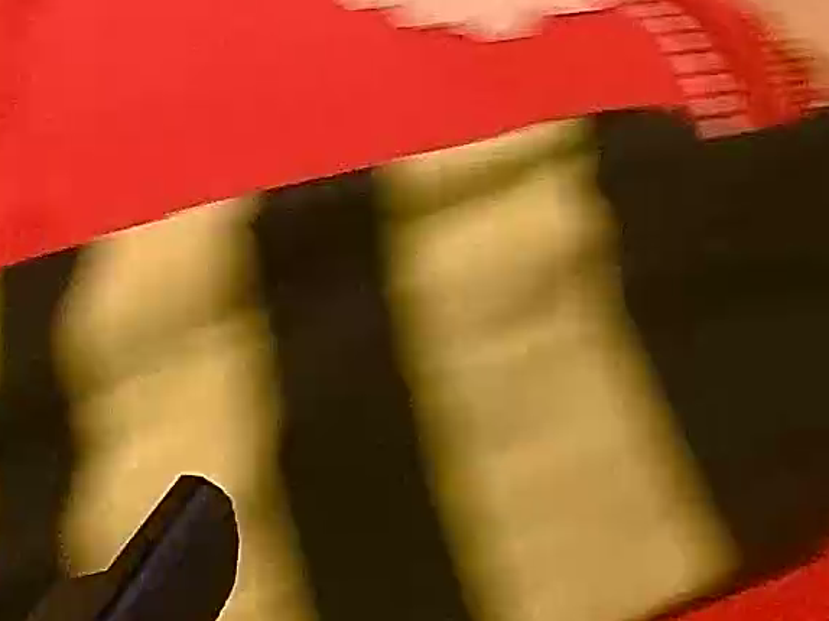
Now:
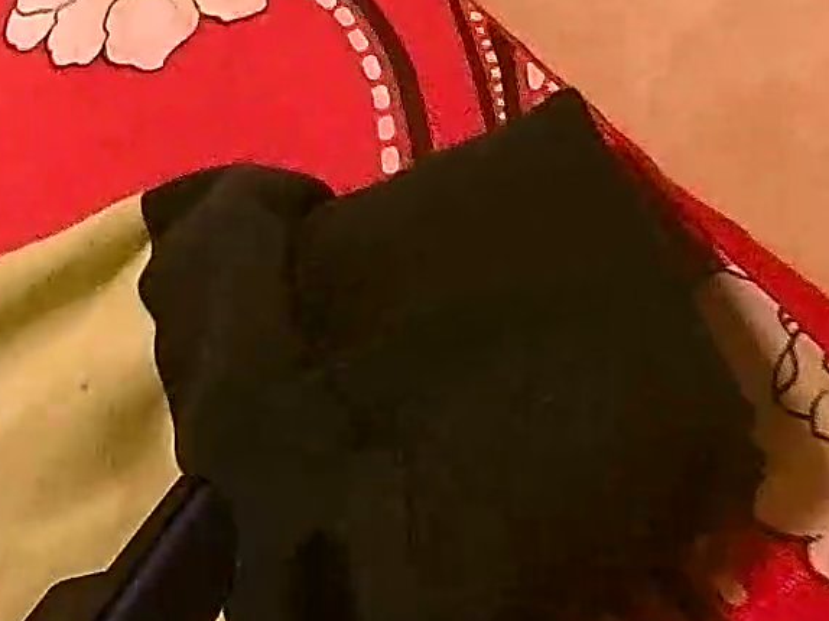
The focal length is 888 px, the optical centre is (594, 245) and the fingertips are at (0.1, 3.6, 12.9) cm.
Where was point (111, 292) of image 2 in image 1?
[537, 188]
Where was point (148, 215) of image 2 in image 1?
[593, 132]
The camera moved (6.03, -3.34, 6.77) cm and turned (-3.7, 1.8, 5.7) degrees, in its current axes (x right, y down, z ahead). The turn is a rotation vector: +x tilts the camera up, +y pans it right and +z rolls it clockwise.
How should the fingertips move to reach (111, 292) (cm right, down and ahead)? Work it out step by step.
Same point in image 1: (537, 188)
Lens distortion: too large to triangulate
Depth ≈ 13.5 cm
Right of the camera ≈ -8.2 cm
Down from the camera ≈ 0.8 cm
Offset = (right, down, depth) - fingertips = (-8.2, 0.8, 13.5) - (0.1, 3.6, 12.9) = (-8.3, -2.8, 0.6) cm
If I closed now, would that point be between the fingertips? no
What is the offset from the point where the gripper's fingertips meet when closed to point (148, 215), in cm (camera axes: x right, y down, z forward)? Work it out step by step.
Same point in image 1: (593, 132)
Lens distortion: too large to triangulate
Depth ≈ 13.7 cm
Right of the camera ≈ -7.6 cm
Down from the camera ≈ -0.5 cm
Offset = (right, down, depth) - fingertips = (-7.6, -0.5, 13.7) - (0.1, 3.6, 12.9) = (-7.7, -4.1, 0.8) cm
If I closed now, would that point be between the fingertips? no
